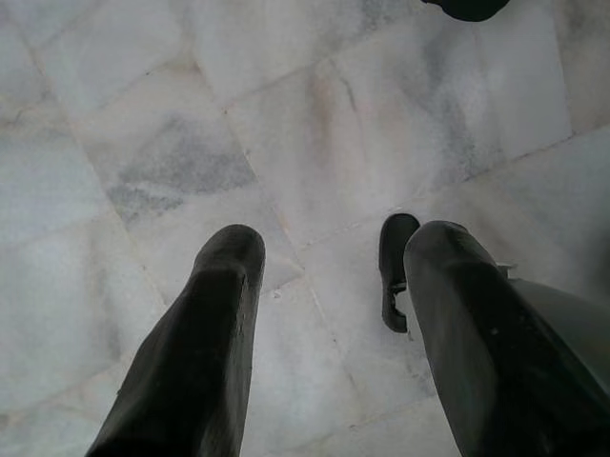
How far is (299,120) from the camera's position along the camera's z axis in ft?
2.09

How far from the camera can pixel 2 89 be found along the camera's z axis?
0.67 metres

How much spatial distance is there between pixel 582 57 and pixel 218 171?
0.61 meters

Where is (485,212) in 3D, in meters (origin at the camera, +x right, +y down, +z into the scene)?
(0.287, -0.030, 0.621)

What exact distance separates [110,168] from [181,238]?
176 mm

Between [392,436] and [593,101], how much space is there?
0.63 m

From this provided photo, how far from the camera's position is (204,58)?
641mm

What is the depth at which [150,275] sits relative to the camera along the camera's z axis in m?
0.67

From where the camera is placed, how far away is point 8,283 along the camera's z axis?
27.01 inches

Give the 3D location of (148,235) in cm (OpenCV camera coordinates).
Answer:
(-27.9, 0.7, 66.7)

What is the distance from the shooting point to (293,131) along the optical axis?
63.8cm

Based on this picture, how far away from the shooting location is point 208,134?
64.9 centimetres

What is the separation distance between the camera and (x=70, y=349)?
687mm

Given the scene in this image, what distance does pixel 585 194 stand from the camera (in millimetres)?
607

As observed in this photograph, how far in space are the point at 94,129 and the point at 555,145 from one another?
0.77 metres

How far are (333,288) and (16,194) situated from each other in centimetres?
58.7

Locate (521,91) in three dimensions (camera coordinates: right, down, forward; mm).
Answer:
(338, -222, 605)

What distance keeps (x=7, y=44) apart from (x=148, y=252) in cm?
44.6
